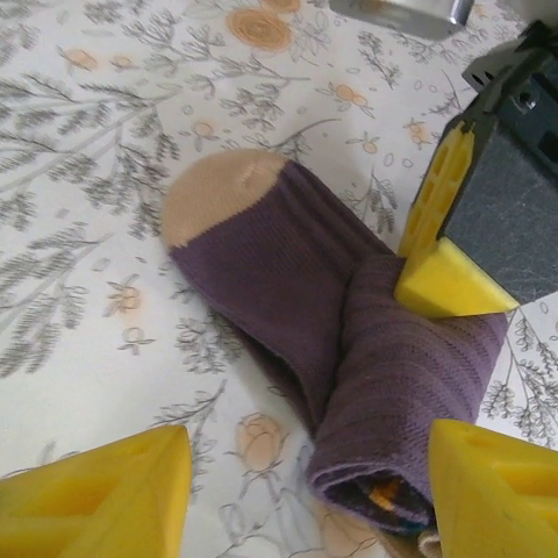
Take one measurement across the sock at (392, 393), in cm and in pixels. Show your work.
Real span ≈ 4.5 cm
Edge pixels: (336, 374), (473, 421)
Span in the image = sqrt((473 - 336)^2 + (421 - 374)^2) = 145 px
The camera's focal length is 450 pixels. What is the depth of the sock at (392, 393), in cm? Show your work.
Depth = focal length * real span / span in the image = 450 * 4.5 / 145 = 14.0 cm
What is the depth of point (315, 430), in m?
0.160
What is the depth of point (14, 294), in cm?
15.4
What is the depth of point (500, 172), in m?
0.129
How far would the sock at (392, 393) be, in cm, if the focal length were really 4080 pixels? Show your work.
Depth = focal length * real span / span in the image = 4080 * 4.5 / 145 = 126.6 cm
